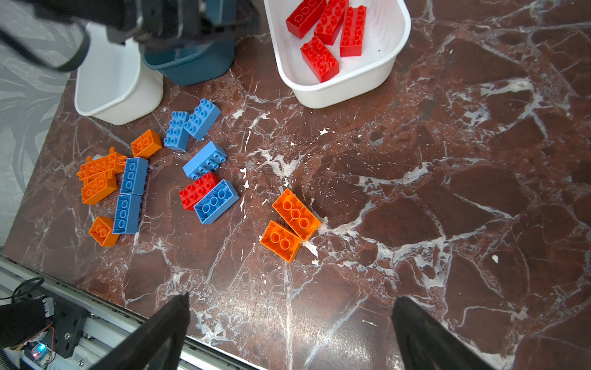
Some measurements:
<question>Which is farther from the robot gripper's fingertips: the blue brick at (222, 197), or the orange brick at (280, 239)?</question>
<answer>the blue brick</answer>
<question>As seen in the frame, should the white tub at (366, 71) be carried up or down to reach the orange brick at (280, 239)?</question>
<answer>down</answer>
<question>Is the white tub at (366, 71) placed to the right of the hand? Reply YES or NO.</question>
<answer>YES</answer>
